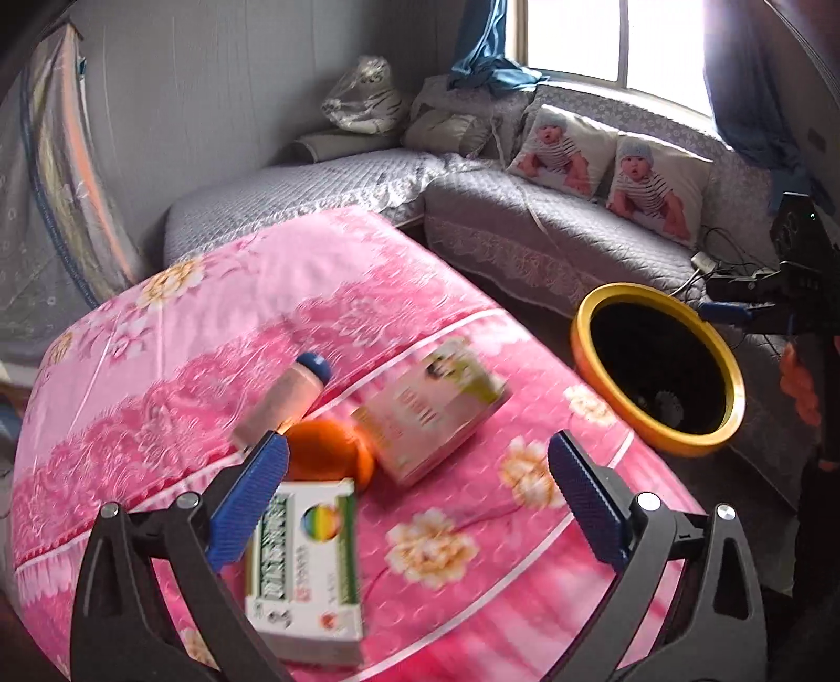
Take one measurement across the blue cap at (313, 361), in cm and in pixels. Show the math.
Actual size: about 2.9 cm
Opposite edges: (303, 353), (331, 376)
Apparent size = sqrt((331 - 303)^2 + (376 - 353)^2) = 36 px
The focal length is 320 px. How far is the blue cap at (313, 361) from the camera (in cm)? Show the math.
Depth = focal length * actual size / apparent size = 320 * 2.9 / 36 = 25.8 cm
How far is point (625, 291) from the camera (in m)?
0.40
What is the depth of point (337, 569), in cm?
13.4
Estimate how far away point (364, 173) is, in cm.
119.0
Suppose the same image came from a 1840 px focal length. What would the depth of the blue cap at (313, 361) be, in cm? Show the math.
Depth = focal length * actual size / apparent size = 1840 * 2.9 / 36 = 148.2 cm
